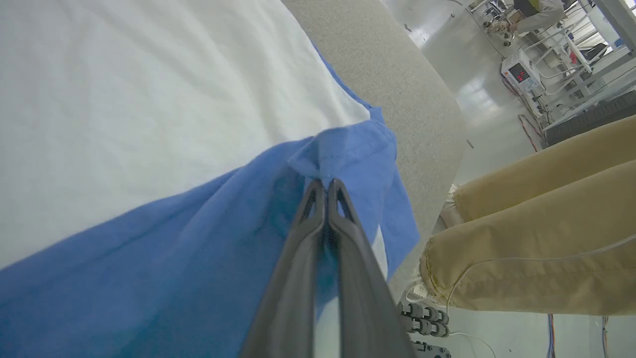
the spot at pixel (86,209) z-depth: 9.8 centimetres.
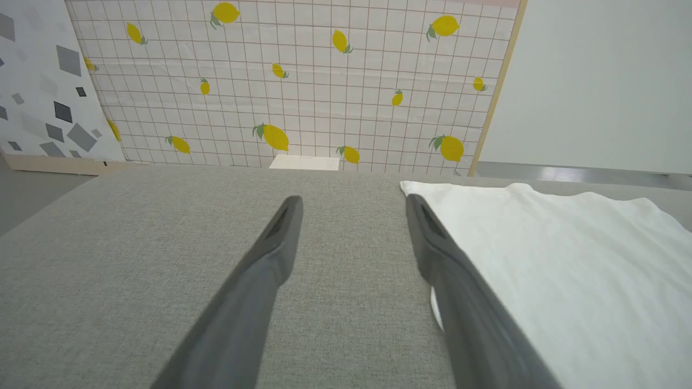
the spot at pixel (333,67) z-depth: 77.8 centimetres.
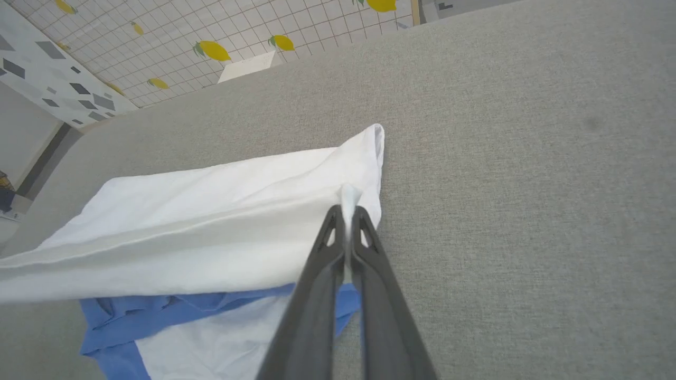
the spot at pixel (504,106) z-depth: 22.7 centimetres.
